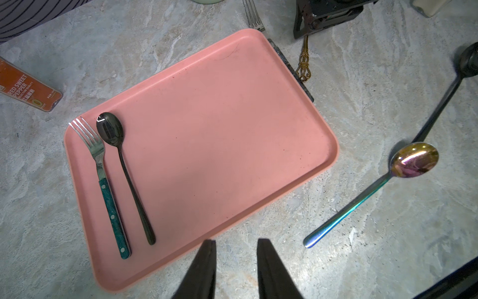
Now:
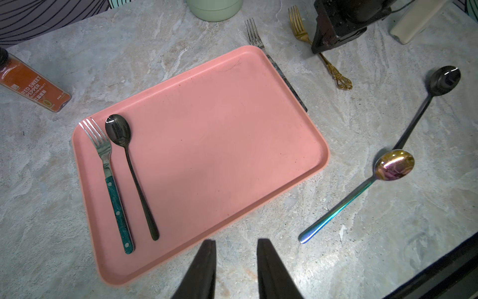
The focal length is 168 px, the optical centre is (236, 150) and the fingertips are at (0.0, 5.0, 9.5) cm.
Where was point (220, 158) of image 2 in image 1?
[218, 156]
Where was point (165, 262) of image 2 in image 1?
[162, 268]
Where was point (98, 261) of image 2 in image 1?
[95, 266]
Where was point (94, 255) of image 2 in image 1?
[90, 260]
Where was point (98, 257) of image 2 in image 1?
[95, 263]
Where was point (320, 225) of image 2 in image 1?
[328, 228]
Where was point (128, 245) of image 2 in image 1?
[124, 249]
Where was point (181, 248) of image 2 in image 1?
[179, 253]
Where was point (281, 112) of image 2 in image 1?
[284, 102]
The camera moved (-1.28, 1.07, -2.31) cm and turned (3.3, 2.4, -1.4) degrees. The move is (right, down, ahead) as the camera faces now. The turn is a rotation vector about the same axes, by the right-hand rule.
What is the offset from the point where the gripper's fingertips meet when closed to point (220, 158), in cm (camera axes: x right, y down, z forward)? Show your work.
Match in image 1: (218, 156)
Lens distortion: small
Without the rotation = (218, 156) rotated by (-3.3, -2.4, 1.4) degrees = (211, 165)
Parallax in x = 211 - 220 = -9 px, too small to triangulate
Estimated depth ≈ 28.2 cm
Right of the camera ≈ -2.8 cm
Down from the camera ≈ 1.2 cm
Offset = (right, down, depth) - fingertips = (-2.8, 1.2, 28.2) - (0.0, 5.0, 9.5) = (-2.8, -3.8, 18.7) cm
Between the fingers? no
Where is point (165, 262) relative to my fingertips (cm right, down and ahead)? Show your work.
Match in image 1: (162, 268)
Lens distortion: small
Without the rotation = (162, 268) rotated by (-3.3, -2.4, 1.4) degrees = (147, 284)
Parallax in y = 284 - 262 = 22 px
Pixels from centre = 284 - 150 = 134 px
Depth = (focal length × move down - pixels from centre × move ahead) / parallax = (168 × 1.07 - 134 × (-2.31)) / 22 = (179.76 - (-309.54)) / 22 = 489.3 / 22 = 22.2 cm
Right of the camera ≈ -9.6 cm
Down from the camera ≈ 13.9 cm
Offset = (right, down, depth) - fingertips = (-9.6, 13.9, 22.2) - (0.0, 5.0, 9.5) = (-9.6, 8.9, 12.7) cm
Between the fingers? no
